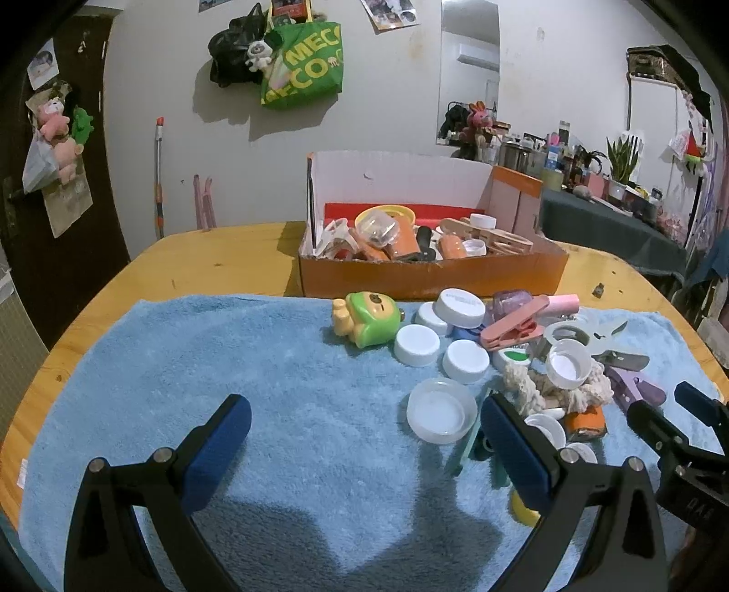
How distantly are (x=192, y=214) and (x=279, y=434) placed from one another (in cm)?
141.8

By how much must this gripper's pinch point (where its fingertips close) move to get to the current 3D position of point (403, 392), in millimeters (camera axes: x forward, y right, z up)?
(36, 24, -12)

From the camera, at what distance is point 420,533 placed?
98mm

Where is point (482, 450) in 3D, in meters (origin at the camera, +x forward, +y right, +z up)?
(0.126, 0.062, -0.071)

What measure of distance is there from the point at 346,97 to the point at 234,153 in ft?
1.81

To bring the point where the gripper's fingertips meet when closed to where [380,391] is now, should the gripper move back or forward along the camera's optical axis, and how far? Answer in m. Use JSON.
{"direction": "forward", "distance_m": 0.037}

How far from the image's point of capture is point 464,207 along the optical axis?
15.71 inches

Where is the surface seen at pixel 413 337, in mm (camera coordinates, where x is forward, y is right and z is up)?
(188, 33, -15)

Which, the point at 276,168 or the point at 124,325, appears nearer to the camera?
the point at 124,325

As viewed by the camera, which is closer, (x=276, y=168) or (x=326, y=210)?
(x=326, y=210)

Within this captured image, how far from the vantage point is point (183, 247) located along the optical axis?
1.187 feet

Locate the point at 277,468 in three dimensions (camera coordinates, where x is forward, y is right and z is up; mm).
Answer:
(124, -45, -79)

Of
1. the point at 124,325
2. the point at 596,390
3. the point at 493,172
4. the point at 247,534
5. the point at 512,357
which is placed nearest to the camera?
the point at 247,534

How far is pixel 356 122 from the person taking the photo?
0.98m

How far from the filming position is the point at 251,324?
0.21 meters

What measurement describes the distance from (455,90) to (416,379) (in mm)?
1315

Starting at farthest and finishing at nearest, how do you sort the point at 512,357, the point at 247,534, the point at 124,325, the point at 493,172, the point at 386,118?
the point at 386,118, the point at 493,172, the point at 124,325, the point at 512,357, the point at 247,534

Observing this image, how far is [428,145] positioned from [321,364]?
1.22 metres

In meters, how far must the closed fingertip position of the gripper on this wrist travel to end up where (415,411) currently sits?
0.04

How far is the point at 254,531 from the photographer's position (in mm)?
95

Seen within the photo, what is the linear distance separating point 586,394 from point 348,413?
5.80 inches

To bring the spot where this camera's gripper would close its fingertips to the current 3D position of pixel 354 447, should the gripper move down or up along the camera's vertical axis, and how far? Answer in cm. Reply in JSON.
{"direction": "down", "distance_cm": 3.5}

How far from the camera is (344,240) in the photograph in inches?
10.32

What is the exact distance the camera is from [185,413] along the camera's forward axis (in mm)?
143

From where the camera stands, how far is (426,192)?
384 millimetres

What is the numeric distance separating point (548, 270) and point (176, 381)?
347mm

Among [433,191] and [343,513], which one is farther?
[433,191]
